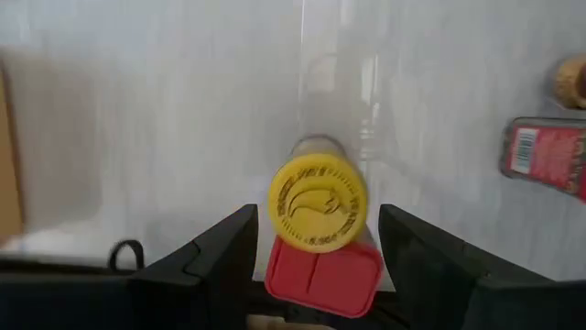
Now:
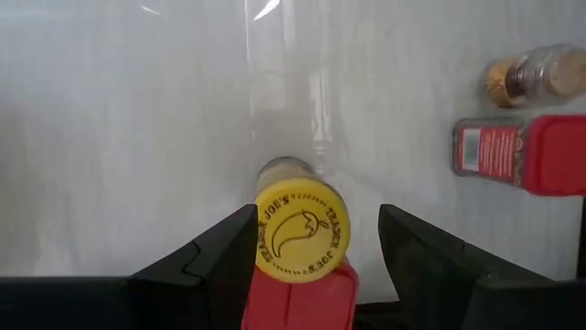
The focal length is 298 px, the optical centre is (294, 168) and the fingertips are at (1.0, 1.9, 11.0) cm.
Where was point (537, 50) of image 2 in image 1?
out of view
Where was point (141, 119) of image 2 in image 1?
[193, 88]
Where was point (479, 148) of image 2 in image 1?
[533, 149]
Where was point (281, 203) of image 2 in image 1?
[309, 177]
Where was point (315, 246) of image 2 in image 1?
[333, 222]
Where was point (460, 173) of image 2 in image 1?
[508, 175]
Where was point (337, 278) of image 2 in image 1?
[359, 258]
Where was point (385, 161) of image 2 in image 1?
[428, 155]
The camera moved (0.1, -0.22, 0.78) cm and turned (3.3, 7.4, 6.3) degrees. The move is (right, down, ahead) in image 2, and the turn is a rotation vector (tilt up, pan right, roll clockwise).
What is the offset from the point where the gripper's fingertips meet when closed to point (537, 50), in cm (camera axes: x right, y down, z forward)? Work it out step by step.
Same point in image 1: out of view, so can't triangulate
Estimated depth ≈ 20.0 cm
Right of the camera ≈ 16.6 cm
Down from the camera ≈ -8.0 cm
From the fingertips = (right, down, depth) - fingertips = (16.6, -8.0, 20.0) - (1.0, 1.9, 11.0) = (15.6, -9.9, 9.0) cm
If I closed now, would that point be between the fingertips? no
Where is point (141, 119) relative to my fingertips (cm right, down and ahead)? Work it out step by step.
Same point in image 1: (193, 88)
Lens distortion: small
With the camera's turn undone = (193, 88) rotated by (-3.3, -7.4, -6.3) degrees = (142, 116)
Parallax in y = 116 - 119 = -3 px, too small to triangulate
Estimated depth ≈ 22.3 cm
Right of the camera ≈ -11.6 cm
Down from the camera ≈ -3.7 cm
From the fingertips = (right, down, depth) - fingertips = (-11.6, -3.7, 22.3) - (1.0, 1.9, 11.0) = (-12.6, -5.6, 11.3) cm
If I closed now, would that point be between the fingertips? no
